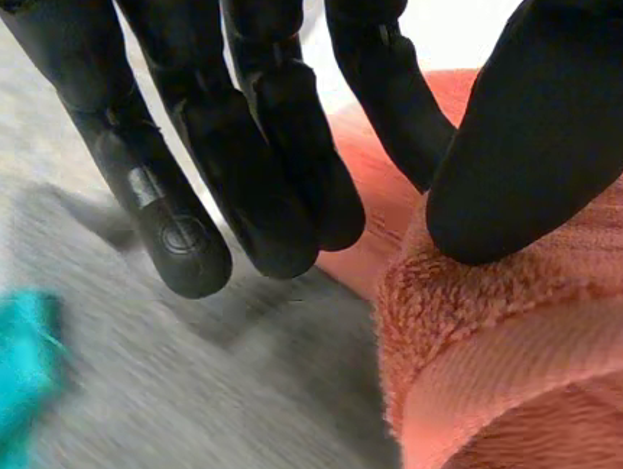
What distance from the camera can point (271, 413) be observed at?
5.93 inches

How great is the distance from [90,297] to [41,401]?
0.034 metres

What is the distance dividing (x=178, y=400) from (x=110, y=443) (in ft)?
0.074

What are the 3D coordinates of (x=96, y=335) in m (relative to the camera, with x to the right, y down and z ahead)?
(-0.064, 0.030, 0.170)

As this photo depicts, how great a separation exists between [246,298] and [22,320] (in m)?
0.067

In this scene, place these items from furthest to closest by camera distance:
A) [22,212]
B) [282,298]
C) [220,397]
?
[22,212]
[282,298]
[220,397]

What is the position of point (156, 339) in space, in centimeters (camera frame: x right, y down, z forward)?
(-4.5, 3.1, 16.7)

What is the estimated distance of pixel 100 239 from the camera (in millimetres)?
213

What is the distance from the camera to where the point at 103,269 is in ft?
0.618

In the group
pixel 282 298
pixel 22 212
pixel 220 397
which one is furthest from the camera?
pixel 22 212

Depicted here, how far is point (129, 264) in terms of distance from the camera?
19.4cm

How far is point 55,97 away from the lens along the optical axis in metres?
0.584

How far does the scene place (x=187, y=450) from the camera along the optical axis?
0.149 m

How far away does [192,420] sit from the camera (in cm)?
15.2

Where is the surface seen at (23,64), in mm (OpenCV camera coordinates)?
(-274, -161, 567)

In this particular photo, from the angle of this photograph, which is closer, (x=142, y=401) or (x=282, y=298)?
(x=142, y=401)

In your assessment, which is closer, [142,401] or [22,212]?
[142,401]

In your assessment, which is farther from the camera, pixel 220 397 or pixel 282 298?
pixel 282 298

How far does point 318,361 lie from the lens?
0.164 meters

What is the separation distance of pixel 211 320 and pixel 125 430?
0.041 meters

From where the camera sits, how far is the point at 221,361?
162mm
